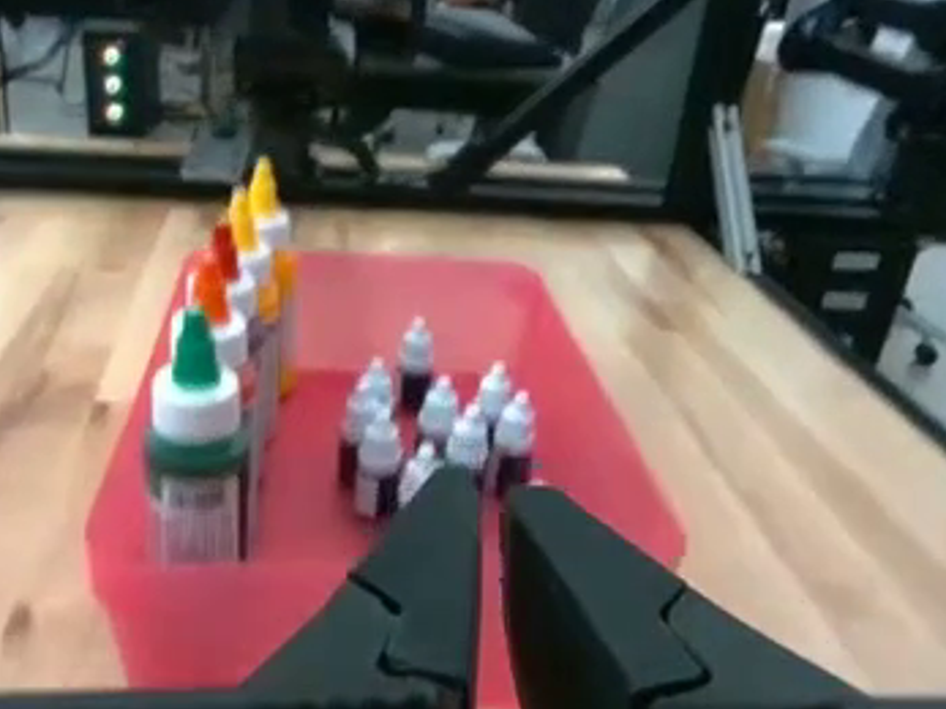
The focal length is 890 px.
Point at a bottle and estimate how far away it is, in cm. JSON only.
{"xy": [197, 443], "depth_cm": 27.2}
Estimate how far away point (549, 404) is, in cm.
42.2
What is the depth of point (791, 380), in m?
0.523
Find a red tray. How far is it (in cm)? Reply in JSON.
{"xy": [203, 617], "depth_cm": 26.1}
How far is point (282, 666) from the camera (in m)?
0.059
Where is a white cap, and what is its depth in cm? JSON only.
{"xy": [415, 344], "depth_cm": 43.8}
